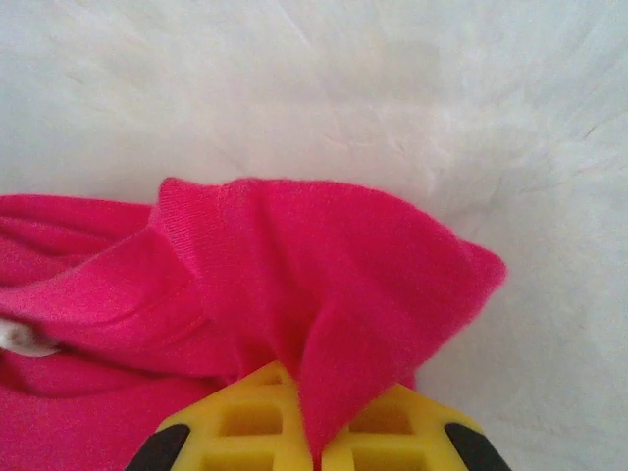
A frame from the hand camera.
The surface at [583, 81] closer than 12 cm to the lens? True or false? true
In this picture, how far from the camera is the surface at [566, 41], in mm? Around 85 mm.
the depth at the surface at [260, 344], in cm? 10.2 cm, roughly.
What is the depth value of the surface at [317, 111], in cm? Roughly 11.0 cm.
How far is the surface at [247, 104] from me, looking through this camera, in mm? Around 118 mm.
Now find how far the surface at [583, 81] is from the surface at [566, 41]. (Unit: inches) The distance is about 0.4 in.
